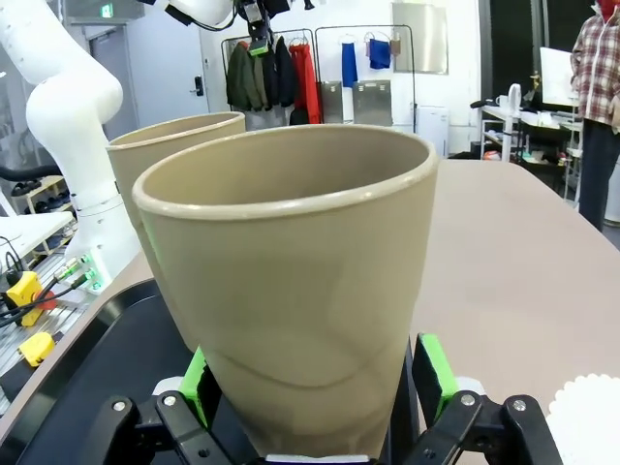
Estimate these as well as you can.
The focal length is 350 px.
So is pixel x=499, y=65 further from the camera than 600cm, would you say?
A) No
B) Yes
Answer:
A)
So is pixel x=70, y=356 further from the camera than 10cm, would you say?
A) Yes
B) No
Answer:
A)
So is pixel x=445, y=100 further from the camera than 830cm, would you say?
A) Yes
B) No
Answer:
B)
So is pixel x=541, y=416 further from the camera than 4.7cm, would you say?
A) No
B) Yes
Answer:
B)
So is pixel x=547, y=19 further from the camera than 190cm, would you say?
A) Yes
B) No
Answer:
A)
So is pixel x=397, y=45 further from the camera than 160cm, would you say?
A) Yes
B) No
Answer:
A)
